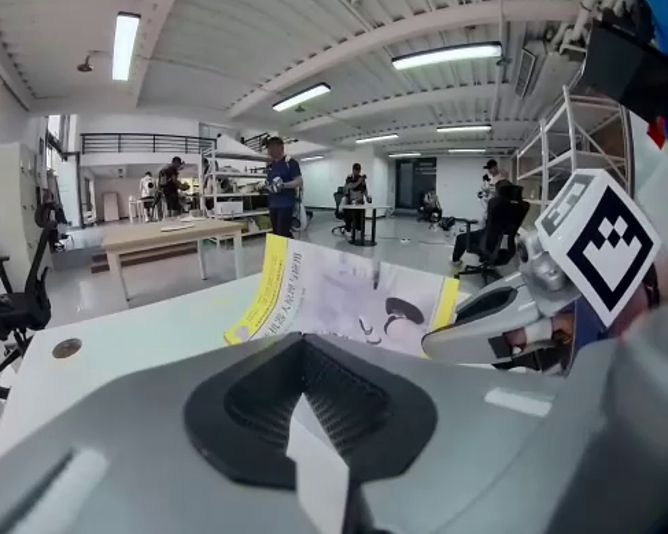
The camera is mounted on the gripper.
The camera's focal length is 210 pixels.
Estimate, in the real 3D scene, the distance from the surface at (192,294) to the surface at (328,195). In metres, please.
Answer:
around 6.00 metres
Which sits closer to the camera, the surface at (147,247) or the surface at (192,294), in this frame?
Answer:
the surface at (192,294)
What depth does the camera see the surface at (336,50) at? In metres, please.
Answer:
around 1.70 metres
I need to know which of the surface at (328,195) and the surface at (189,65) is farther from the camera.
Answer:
the surface at (328,195)
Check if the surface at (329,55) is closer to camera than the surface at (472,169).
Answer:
yes
